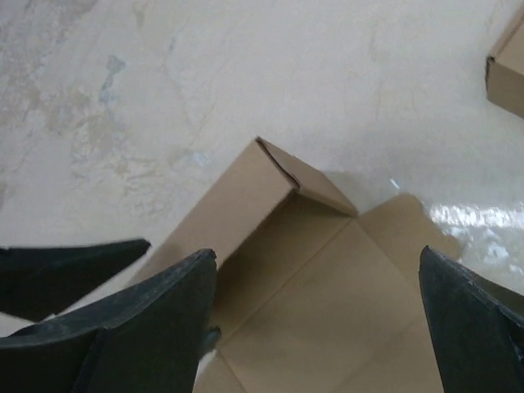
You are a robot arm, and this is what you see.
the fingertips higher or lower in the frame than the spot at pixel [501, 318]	Higher.
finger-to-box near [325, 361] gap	19 centimetres.
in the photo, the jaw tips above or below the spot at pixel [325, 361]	Above.
